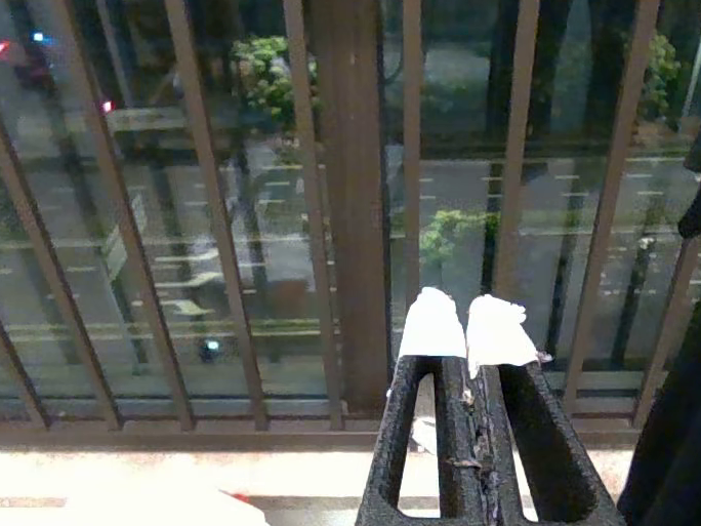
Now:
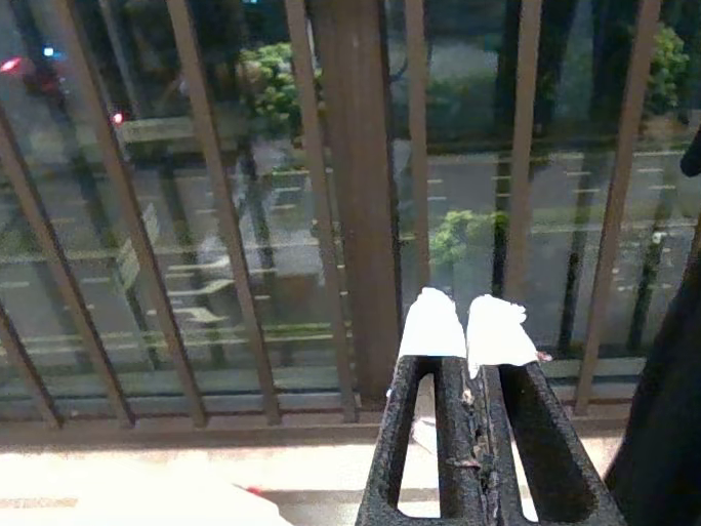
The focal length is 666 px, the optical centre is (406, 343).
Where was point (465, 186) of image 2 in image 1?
[457, 186]
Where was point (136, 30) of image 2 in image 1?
[130, 17]
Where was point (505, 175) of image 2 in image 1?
[497, 176]
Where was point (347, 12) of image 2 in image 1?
[343, 7]
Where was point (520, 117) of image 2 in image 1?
[514, 116]
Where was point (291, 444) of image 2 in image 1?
[278, 440]
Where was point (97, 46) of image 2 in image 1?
[88, 35]
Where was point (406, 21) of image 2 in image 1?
[402, 16]
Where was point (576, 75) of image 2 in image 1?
[571, 75]
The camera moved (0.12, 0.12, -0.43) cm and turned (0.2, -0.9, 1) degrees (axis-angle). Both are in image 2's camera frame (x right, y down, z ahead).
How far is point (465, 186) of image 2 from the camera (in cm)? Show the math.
Same point in image 1: (457, 186)
Lens distortion: small
Without the rotation = (457, 186) rotated by (-0.2, 0.9, -1) degrees = (465, 187)
Shift in y = 187 - 186 = 1 px, too small to triangulate
Depth by eye ~ 87.4 cm
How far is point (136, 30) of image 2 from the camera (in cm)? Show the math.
Same point in image 1: (130, 17)
Lens distortion: small
Without the rotation = (130, 17) rotated by (-0.2, 0.9, -1) degrees = (137, 27)
Shift in y = 27 - 30 = -3 px, too small to triangulate
Depth by eye ~ 73.7 cm
